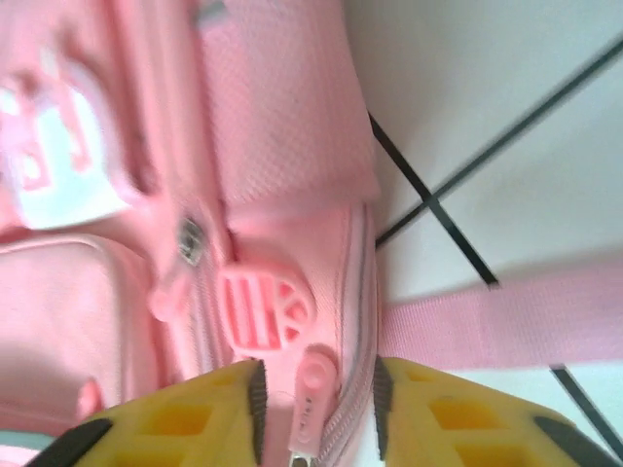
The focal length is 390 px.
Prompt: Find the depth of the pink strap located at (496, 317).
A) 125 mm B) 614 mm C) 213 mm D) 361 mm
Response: A

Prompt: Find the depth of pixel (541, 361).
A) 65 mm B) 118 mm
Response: B

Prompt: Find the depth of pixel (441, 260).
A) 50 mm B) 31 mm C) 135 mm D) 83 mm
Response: C

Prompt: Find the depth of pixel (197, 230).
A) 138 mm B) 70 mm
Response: A

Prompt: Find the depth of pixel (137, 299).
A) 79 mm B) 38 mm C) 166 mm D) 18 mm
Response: C

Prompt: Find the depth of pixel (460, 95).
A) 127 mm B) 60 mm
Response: A

